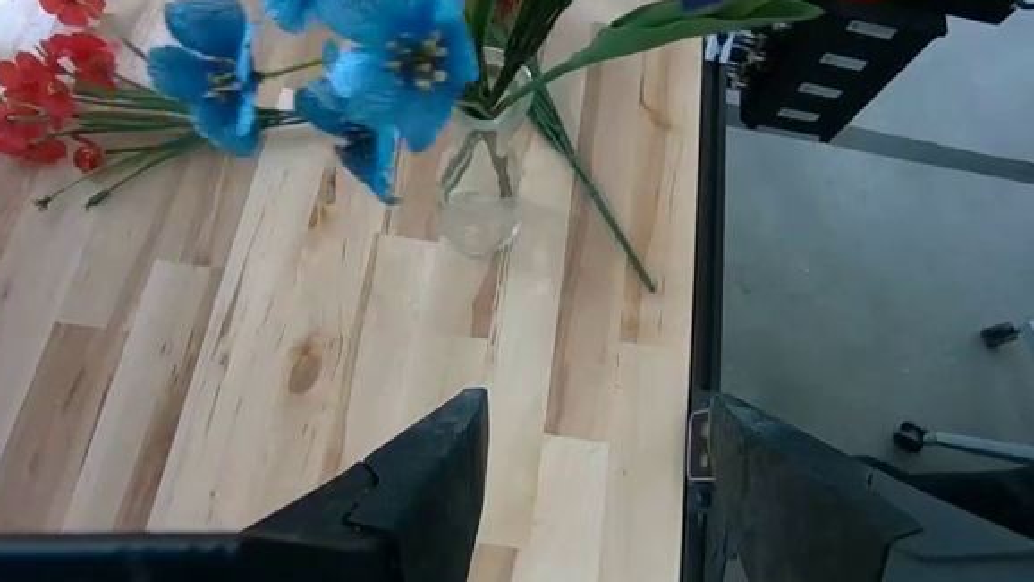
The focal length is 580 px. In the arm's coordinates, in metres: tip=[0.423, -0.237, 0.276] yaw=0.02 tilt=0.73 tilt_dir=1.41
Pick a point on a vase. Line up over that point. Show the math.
Vase: at (492, 203)
Where the gripper would land: (504, 507)
Offset right in the image ≈ -0.017 m
Offset up in the image ≈ 0.205 m
Image right, in the arm's axes = (cos(yaw), sin(yaw)) = (cos(0.02), sin(0.02)) = (1.000, 0.020)
Image up, in the arm's axes = (-sin(yaw), cos(yaw)) = (-0.020, 1.000)
Move = offset right * image right + offset up * image up = -0.017 * (1.000, 0.020) + 0.205 * (-0.020, 1.000) = (-0.021, 0.205) m
Target = tip + move = (0.423, -0.237) + (-0.021, 0.205) = (0.402, -0.032) m
Length of the move = sqrt((-0.021)^2 + 0.205^2) = 0.206 m
Lined up before the move (within 0.02 m)? 0.206 >= 0.02, so no
